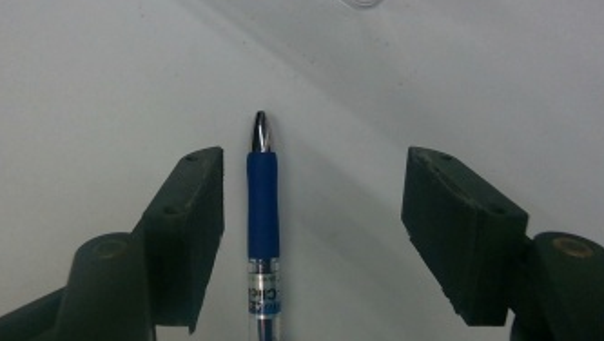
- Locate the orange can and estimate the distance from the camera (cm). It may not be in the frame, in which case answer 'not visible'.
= not visible
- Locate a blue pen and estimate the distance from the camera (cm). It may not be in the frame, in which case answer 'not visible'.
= (262,209), 14.4 cm
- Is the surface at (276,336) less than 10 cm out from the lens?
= no
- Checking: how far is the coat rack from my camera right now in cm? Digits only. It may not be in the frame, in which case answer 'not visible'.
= not visible
